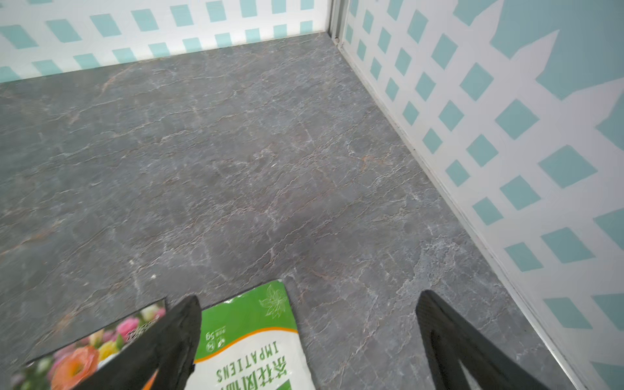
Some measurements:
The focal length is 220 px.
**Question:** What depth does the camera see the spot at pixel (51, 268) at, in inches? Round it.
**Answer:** Its depth is about 9 in.

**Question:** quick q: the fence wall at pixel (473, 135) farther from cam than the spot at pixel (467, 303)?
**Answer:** yes

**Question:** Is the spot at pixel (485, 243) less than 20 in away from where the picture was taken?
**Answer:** yes

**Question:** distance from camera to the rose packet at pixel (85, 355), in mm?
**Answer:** Approximately 193 mm.

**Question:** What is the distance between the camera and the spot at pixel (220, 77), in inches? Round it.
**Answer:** That's 15 in.

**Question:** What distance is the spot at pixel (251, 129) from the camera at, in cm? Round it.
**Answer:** Estimated at 33 cm.

